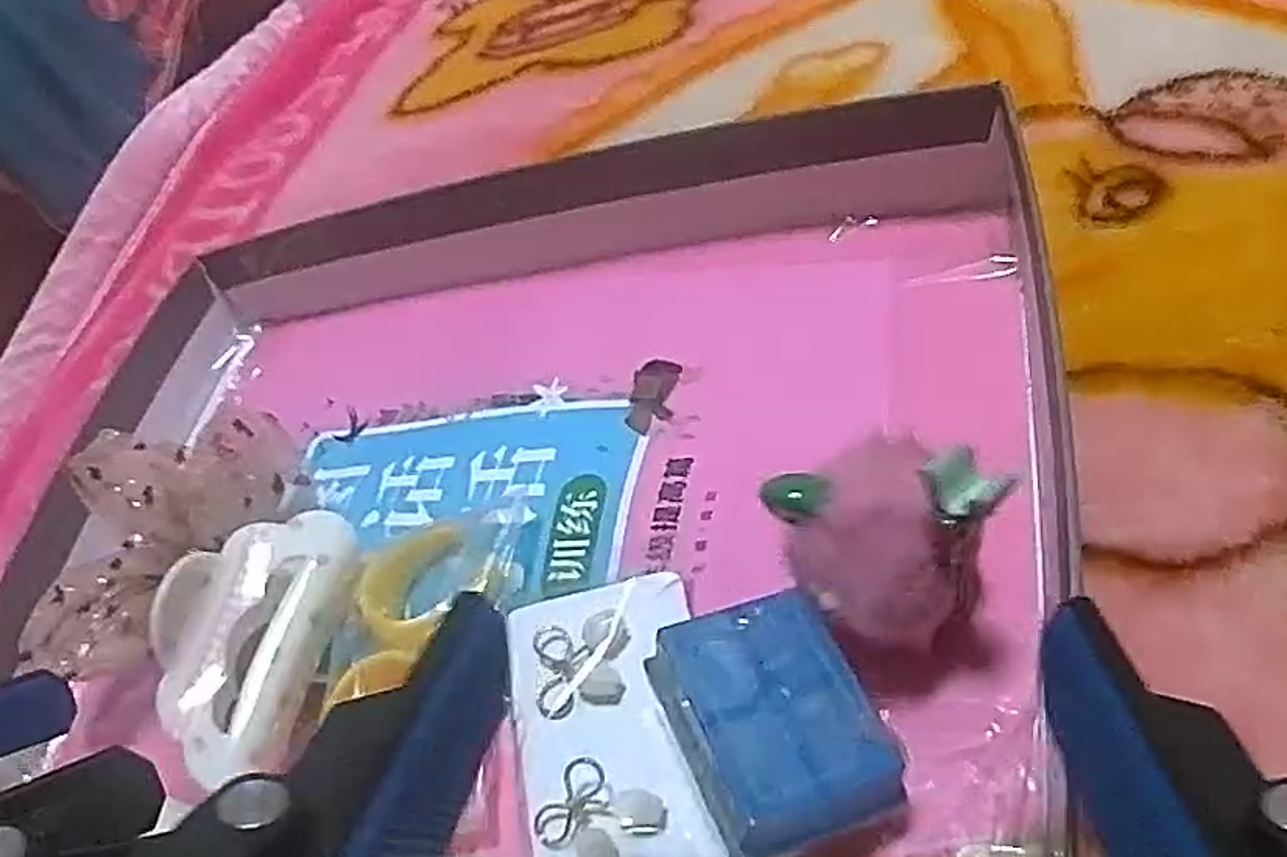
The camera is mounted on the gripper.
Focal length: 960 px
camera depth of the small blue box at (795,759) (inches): 5.7
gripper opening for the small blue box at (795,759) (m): 0.031
